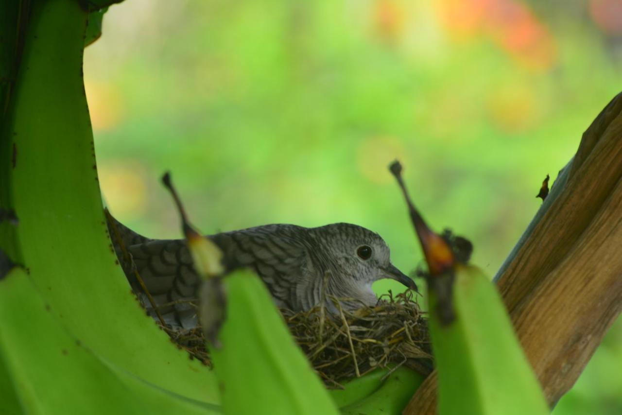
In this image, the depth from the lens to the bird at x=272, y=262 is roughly 0.631 metres.
